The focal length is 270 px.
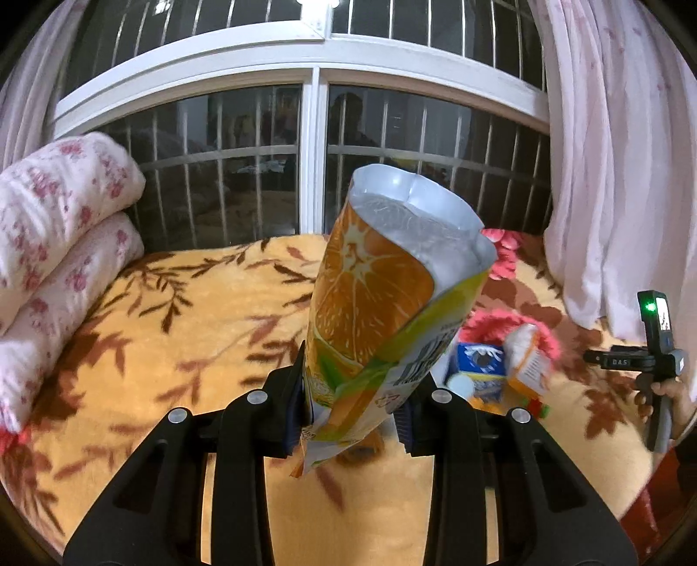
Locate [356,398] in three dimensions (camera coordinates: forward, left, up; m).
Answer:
(0.067, -0.002, -0.031)

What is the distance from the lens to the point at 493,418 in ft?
0.232

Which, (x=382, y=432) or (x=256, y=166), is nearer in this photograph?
(x=382, y=432)

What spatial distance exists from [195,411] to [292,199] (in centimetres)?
58.3

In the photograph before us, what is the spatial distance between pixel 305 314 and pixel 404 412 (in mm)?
328

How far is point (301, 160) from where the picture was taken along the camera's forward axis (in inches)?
20.48

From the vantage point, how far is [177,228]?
67.4cm

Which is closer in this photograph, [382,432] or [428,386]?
[428,386]

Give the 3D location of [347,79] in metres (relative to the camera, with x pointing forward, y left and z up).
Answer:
(0.435, 0.005, 0.417)

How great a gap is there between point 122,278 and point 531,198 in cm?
118.3

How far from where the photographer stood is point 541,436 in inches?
2.13

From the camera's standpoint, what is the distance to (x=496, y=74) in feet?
1.315

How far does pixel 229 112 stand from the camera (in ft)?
1.766

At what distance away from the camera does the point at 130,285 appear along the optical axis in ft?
1.285

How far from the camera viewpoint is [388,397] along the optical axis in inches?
2.76

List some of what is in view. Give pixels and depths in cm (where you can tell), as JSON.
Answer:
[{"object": "folded floral quilt", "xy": [61, 227]}, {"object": "blue carton", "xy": [479, 366], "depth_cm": 26.8}, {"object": "orange-and-white wrapper", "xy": [529, 362], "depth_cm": 24.0}, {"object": "pink curtain", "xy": [610, 174]}, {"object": "yellow blanket", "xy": [183, 322], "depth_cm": 34.8}, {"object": "orange pouch", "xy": [384, 305], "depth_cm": 5.5}]

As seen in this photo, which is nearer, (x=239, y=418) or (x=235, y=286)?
(x=239, y=418)

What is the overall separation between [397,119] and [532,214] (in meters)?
0.587
